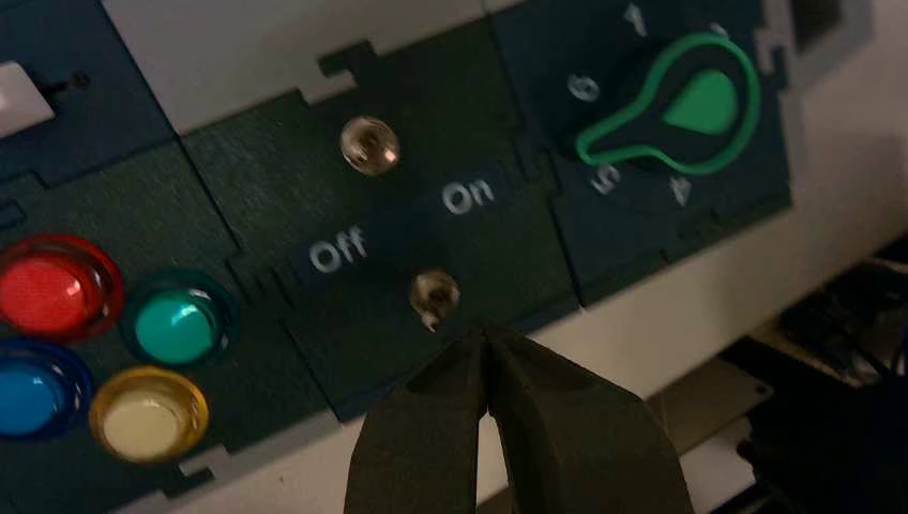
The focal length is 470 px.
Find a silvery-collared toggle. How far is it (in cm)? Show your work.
Position in the image: (369, 142)
Endpoints: (369, 116), (369, 176)
Size in the image = 176 - 116 = 60 px
Actual size: about 1.9 cm
Distance = focal length * actual size / size in the image = 470 * 1.9 / 60 = 14.9 cm
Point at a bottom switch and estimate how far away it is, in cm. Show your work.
Position in the image: (434, 295)
Endpoints: (412, 278), (450, 312)
Size in the image = sqrt((450 - 412)^2 + (312 - 278)^2) = 51 px
Actual size: about 1.8 cm
Distance = focal length * actual size / size in the image = 470 * 1.8 / 51 = 16.6 cm
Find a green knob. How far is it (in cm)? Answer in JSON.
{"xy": [686, 106], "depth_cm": 14.6}
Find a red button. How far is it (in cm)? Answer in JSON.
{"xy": [49, 295], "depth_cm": 12.8}
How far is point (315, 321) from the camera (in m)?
0.156
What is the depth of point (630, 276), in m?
0.180
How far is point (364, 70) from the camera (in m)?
0.141
